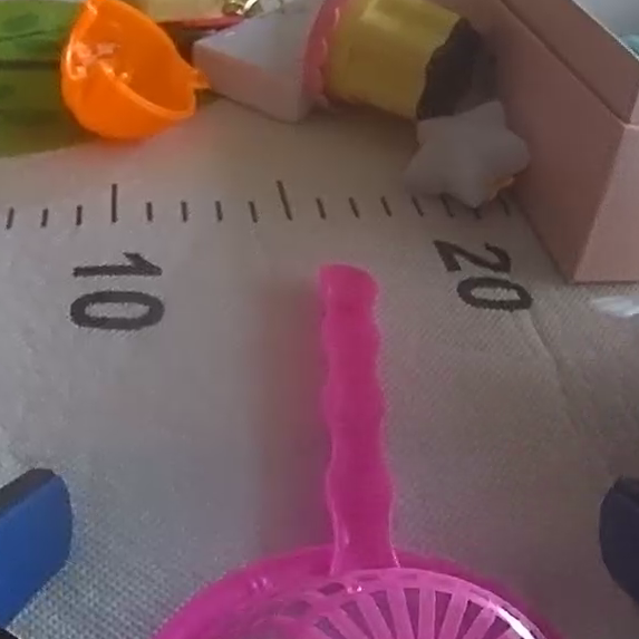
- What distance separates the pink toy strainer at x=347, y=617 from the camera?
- About 10.6 cm
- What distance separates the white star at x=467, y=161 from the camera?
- About 24.8 cm
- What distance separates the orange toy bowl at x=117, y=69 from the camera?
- About 26.5 cm
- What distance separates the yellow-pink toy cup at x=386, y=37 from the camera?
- About 26.1 cm
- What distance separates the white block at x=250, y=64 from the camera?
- About 28.3 cm
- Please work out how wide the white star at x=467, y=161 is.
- About 3.9 cm
